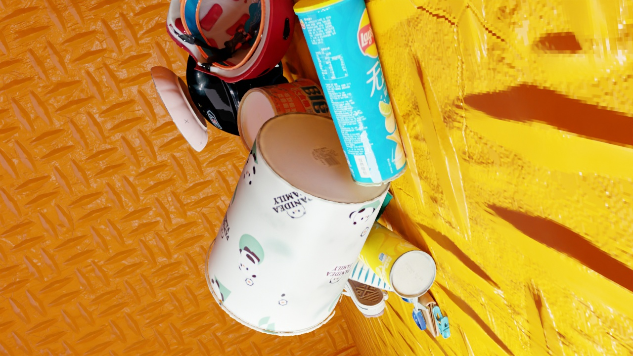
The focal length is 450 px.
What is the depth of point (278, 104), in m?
0.757
